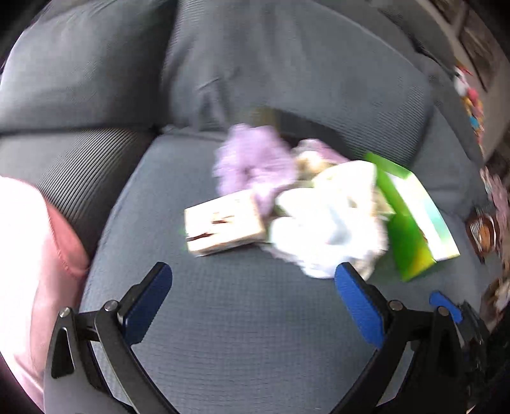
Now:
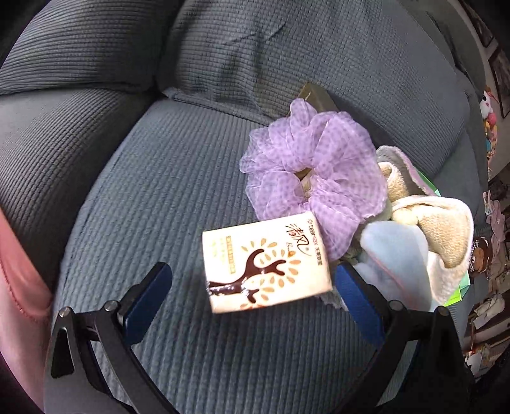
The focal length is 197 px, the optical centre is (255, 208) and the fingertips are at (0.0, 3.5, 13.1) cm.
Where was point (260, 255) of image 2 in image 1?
[218, 215]
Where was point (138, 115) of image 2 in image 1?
[146, 146]
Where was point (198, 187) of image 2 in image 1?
[190, 190]
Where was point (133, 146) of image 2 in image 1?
[145, 168]
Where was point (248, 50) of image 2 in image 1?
[216, 91]
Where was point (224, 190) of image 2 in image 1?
[206, 190]
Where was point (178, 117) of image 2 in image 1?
[174, 145]
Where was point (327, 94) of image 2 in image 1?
[277, 112]
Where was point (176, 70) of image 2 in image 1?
[169, 112]
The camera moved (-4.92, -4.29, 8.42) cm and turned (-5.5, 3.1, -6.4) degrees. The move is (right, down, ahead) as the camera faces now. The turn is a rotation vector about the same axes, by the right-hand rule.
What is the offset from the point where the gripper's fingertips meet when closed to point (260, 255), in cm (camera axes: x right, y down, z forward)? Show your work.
In image 1: (218, 215)
Lens distortion: small
With the camera's turn undone = (218, 215) rotated by (5.5, -3.1, 6.4) degrees = (207, 191)
Parallax in y = 191 - 255 = -64 px
Pixels from centre = 191 - 208 = -17 px
Depth = (focal length * move down - pixels from centre * move ahead) / parallax = (197 * (-4.29) - (-17) * 8.42) / (-64) = (-845.13 - (-143.14)) / (-64) = -701.99 / (-64) = 11.0 cm
Right of the camera = (x - centre x) * depth / focal length = (260 - 255) * 11.0 / 197 = 0.3 cm
Down from the camera = (y - centre y) * depth / focal length = (255 - 208) * 11.0 / 197 = 2.6 cm
Offset = (right, down, depth) - fingertips = (0.3, 2.6, 11.0) - (0.0, 3.5, 13.1) = (0.3, -0.9, -2.1) cm
Would the fingertips close on that exact spot? maybe
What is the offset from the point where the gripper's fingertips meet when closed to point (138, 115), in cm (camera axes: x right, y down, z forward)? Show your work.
In image 1: (146, 146)
Lens distortion: too large to triangulate
Depth by eye ≈ 20.0 cm
Right of the camera ≈ -15.2 cm
Down from the camera ≈ -12.1 cm
Offset = (right, down, depth) - fingertips = (-15.2, -12.1, 20.0) - (0.0, 3.5, 13.1) = (-15.2, -15.6, 6.9) cm
Would the fingertips close on that exact spot? no
